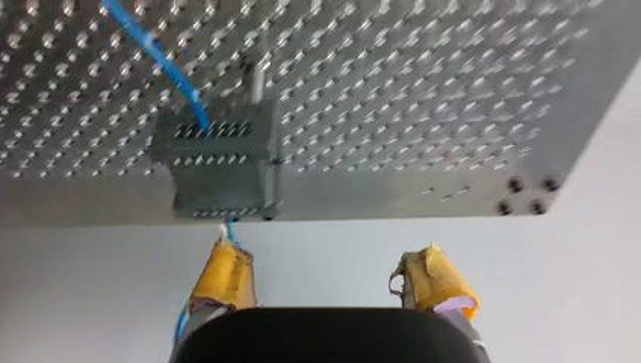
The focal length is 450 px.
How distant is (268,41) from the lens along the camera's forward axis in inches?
11.05

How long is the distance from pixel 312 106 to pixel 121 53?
12.5cm

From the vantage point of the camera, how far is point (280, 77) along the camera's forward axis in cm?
30.0

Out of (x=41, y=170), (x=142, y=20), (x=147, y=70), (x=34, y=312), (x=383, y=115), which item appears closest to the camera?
(x=142, y=20)

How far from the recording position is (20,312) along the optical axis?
0.560 meters

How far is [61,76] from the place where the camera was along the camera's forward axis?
29.2 centimetres

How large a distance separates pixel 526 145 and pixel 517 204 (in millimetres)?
74

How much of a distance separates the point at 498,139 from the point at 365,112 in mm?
109

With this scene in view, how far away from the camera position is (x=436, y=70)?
301 mm

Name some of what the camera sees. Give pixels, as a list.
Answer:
- blue cable [164, 59]

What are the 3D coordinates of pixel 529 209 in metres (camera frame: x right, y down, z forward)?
(0.190, 0.014, 0.418)

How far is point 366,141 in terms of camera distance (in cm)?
34.7

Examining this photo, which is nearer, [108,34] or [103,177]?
[108,34]

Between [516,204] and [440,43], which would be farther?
[516,204]

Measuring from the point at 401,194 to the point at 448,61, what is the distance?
131 millimetres

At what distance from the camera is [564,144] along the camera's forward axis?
357mm

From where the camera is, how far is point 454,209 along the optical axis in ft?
1.356

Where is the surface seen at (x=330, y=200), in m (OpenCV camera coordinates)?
(0.007, 0.005, 0.396)
